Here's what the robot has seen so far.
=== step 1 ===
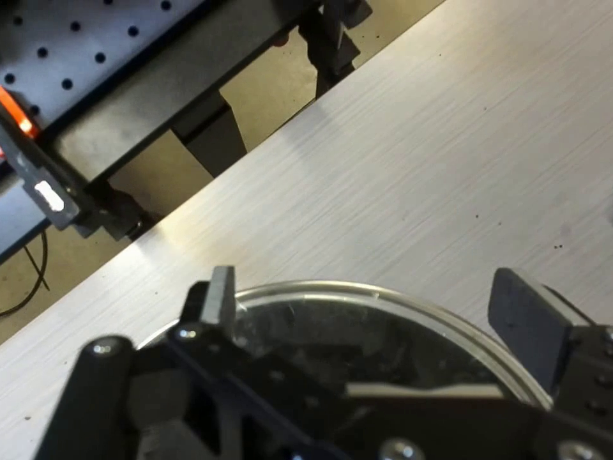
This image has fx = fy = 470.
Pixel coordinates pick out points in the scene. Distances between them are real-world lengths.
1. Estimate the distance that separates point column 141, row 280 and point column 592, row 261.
Around 316mm
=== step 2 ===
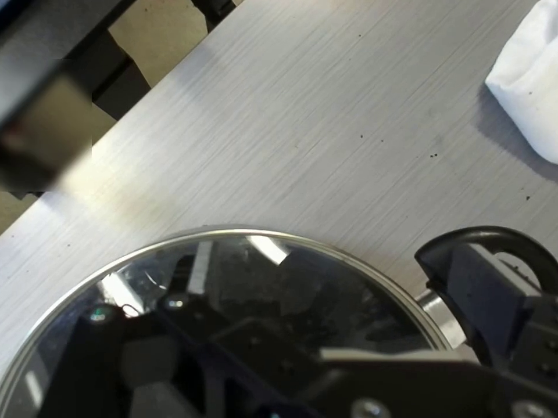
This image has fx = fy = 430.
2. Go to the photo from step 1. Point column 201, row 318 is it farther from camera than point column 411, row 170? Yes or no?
No
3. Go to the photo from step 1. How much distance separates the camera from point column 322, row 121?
Around 338mm
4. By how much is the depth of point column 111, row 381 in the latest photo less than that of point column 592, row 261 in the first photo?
255mm
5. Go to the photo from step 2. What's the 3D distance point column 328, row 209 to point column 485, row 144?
Around 134mm
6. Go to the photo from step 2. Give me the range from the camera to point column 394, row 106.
Around 334mm
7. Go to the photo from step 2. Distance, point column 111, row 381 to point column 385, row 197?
Around 279mm
